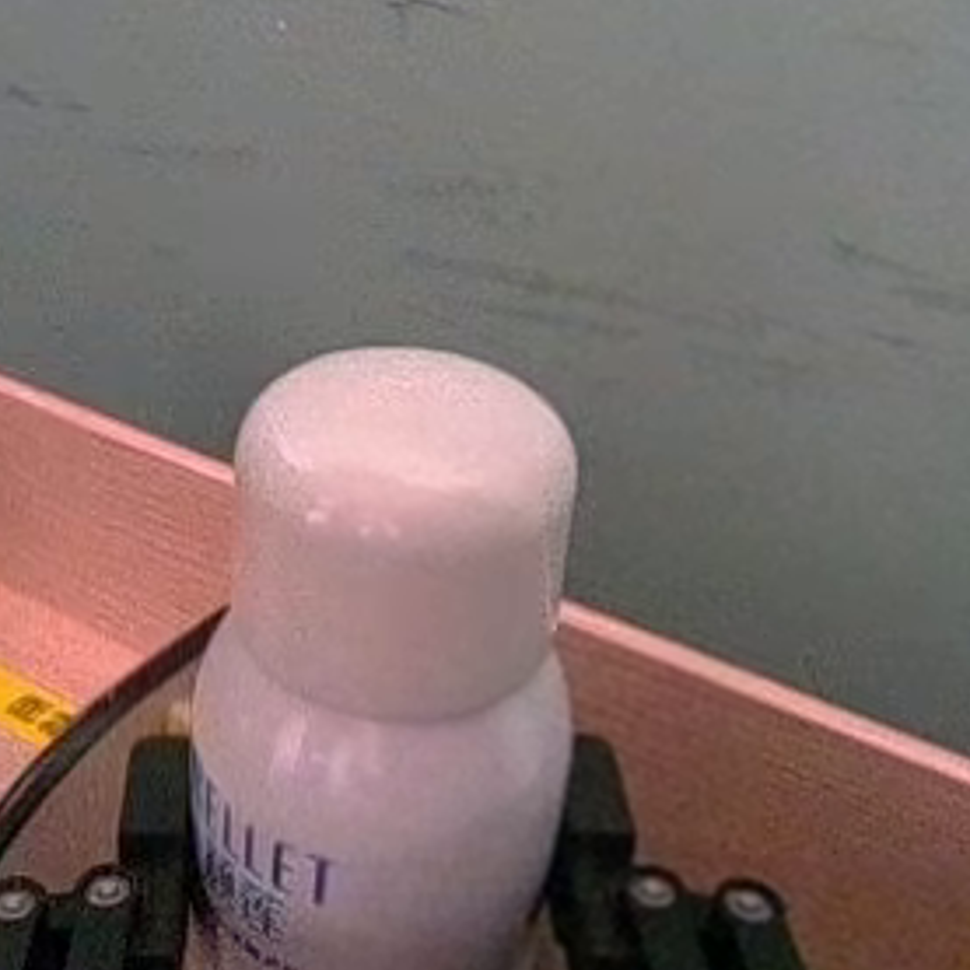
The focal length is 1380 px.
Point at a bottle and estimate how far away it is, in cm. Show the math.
Position in the image: (386, 705)
Endpoints: (194, 716), (572, 721)
Apparent size = √((572 - 194)² + (721 - 716)²) = 378 px
Actual size ≈ 3.9 cm
Distance = focal length × actual size / apparent size = 1380 × 3.9 / 378 = 14.2 cm
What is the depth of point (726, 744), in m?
0.232
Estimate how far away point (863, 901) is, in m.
0.226
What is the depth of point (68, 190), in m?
0.392
